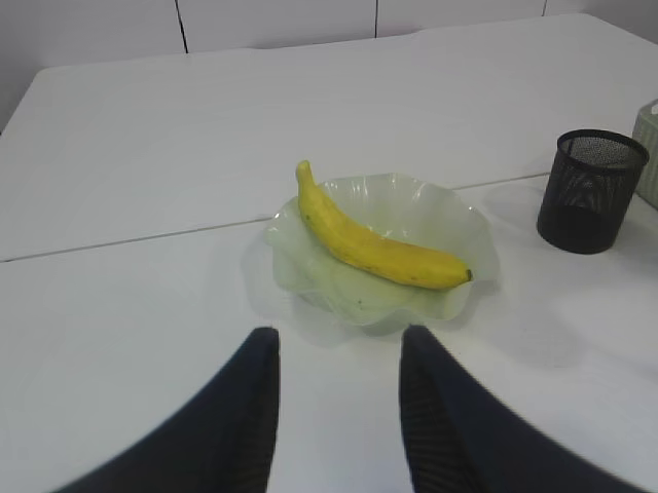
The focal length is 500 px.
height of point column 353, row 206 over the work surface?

approximately 0.031 m

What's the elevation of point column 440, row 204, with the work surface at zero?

approximately 0.047 m

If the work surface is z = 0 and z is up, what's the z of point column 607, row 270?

approximately 0.000 m

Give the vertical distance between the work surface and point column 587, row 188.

approximately 0.078 m

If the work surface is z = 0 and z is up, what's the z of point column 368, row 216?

approximately 0.020 m

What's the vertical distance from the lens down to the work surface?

approximately 0.361 m

